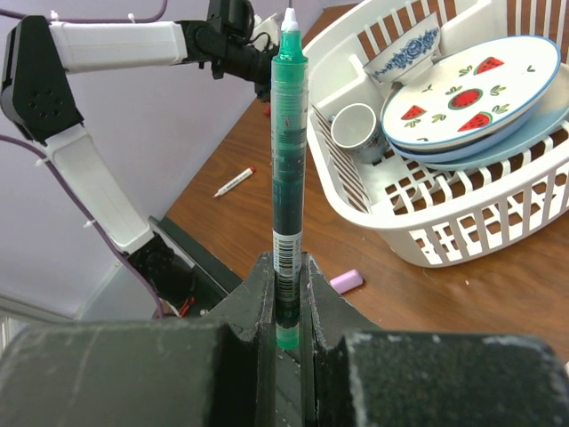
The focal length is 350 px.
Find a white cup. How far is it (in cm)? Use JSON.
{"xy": [356, 128], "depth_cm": 50.4}
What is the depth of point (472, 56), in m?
0.478
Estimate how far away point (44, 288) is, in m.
0.758
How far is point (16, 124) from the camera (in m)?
0.426
